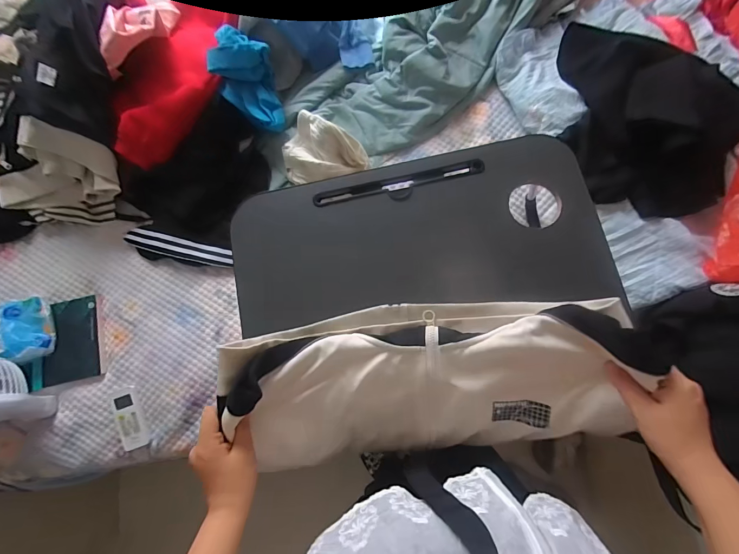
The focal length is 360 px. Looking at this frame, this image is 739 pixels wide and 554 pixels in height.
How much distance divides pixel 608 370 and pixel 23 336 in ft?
3.572

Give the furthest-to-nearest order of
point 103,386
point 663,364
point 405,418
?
point 103,386 → point 663,364 → point 405,418

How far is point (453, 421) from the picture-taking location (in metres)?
0.482

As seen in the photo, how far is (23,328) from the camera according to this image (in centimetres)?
78.9

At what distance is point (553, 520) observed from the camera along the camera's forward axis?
15.21 inches

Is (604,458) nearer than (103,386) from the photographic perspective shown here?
No

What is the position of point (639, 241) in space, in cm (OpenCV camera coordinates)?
(57.9, -7.7, 77.1)

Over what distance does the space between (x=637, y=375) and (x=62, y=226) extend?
115.6 cm

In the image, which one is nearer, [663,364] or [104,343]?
[663,364]

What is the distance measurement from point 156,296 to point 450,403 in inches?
28.58

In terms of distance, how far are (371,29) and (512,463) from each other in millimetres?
1394

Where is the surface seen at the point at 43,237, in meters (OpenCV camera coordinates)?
(-0.787, -0.096, 0.869)

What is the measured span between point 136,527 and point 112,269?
1449 millimetres

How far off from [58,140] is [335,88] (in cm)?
61.7

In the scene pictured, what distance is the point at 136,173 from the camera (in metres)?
0.852

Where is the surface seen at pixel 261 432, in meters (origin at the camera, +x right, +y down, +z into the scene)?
(-0.138, 0.200, 0.462)

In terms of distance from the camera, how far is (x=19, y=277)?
2.784 feet

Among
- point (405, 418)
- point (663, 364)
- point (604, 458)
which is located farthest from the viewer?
point (604, 458)

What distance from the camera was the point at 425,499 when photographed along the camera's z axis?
0.412 metres

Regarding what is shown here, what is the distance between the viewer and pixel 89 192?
0.799m

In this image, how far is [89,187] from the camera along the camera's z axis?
0.796 m

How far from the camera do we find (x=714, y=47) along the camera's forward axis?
80.1 cm
